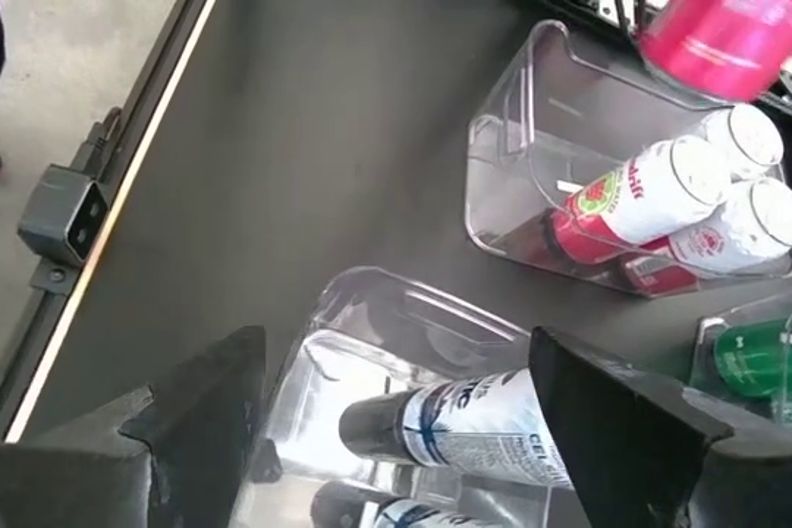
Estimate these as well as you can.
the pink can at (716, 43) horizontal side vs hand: Right
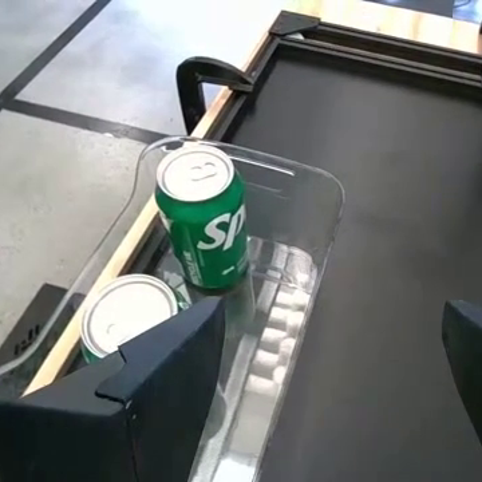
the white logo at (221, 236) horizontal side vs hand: Left
